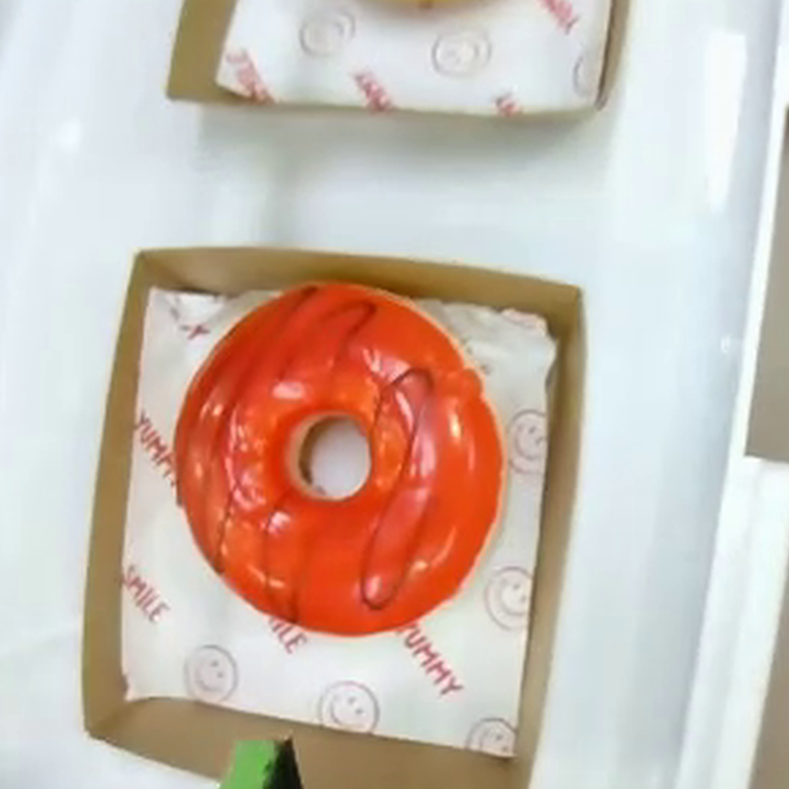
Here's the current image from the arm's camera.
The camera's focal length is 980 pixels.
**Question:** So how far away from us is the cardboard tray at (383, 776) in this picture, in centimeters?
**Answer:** roughly 26.1 centimeters

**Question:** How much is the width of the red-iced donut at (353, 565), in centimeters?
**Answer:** roughly 9.0 centimeters

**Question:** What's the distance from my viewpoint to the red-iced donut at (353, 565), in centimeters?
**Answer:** roughly 24.6 centimeters

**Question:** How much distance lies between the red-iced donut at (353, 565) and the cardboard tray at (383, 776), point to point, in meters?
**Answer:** roughly 0.064 meters

